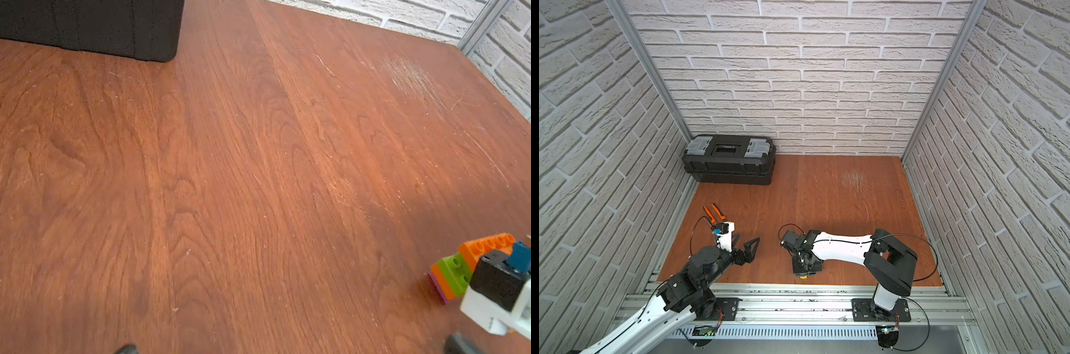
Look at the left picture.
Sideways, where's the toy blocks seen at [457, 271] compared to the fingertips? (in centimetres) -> Roughly 14.8 centimetres to the right for the toy blocks seen at [457, 271].
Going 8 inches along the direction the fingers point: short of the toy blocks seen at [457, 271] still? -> no
